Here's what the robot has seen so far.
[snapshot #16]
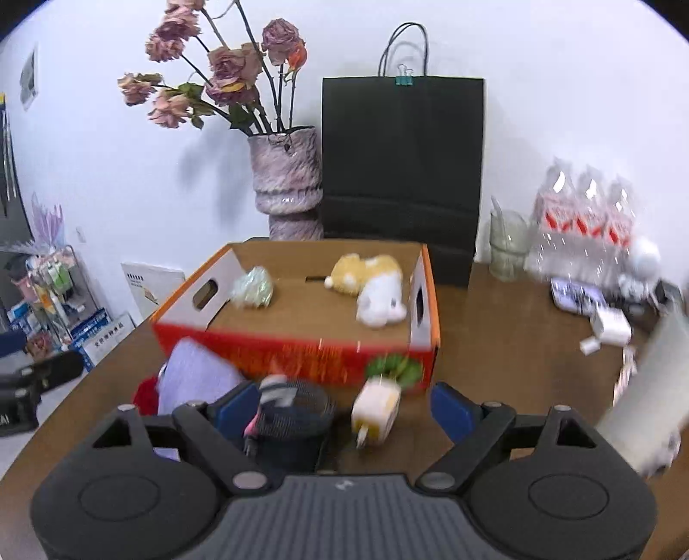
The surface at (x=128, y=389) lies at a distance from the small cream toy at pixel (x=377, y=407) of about 31.1 centimeters.
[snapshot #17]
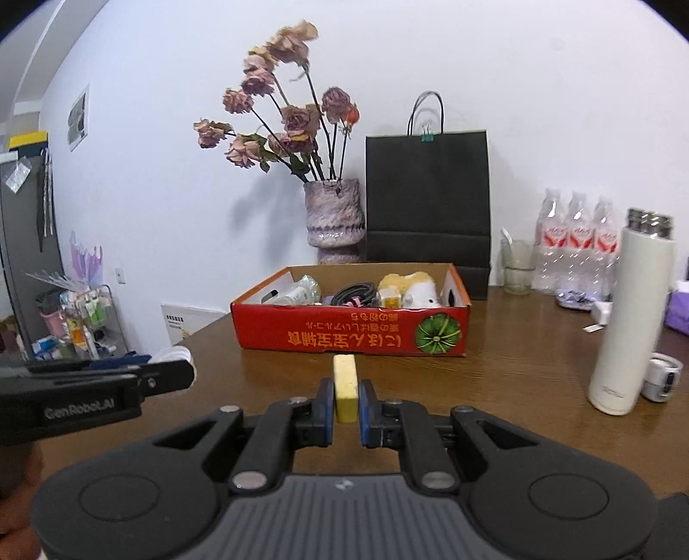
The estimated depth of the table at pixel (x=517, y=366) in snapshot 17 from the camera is 34.8 centimeters.
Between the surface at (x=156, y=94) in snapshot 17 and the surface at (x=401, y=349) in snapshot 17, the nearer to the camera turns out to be the surface at (x=401, y=349) in snapshot 17.
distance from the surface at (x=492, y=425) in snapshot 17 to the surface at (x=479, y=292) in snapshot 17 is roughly 53.3 centimeters
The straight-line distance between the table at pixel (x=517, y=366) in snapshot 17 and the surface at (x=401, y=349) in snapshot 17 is 15.0 centimeters.
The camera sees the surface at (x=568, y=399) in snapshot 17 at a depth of 27.4 centimeters.
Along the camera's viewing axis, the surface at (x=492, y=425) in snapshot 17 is 8.0 centimeters out.
